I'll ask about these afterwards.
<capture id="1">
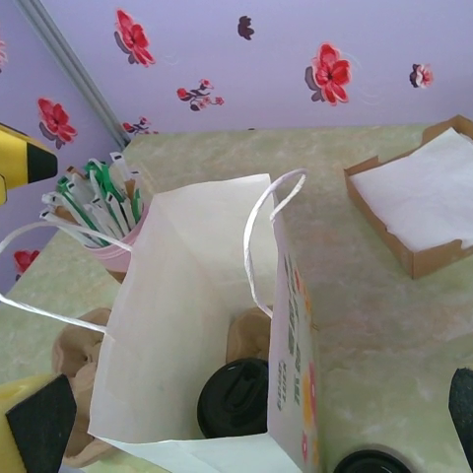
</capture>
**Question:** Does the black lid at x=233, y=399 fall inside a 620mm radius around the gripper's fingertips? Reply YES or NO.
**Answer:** YES

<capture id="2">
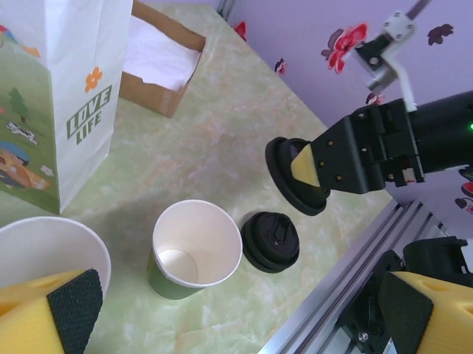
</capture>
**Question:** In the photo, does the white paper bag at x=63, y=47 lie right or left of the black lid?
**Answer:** Left

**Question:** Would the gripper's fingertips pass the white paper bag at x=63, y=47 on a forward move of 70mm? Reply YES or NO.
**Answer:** NO

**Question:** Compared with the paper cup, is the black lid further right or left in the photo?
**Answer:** Right

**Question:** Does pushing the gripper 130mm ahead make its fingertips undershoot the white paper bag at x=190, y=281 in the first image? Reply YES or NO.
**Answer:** YES

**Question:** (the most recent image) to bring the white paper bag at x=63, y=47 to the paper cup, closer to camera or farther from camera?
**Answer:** Farther

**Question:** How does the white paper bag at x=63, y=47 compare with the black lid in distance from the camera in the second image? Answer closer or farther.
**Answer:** Closer

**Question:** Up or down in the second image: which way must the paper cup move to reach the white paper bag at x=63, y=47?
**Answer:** Up

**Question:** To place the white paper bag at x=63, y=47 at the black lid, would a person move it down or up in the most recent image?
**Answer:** Down

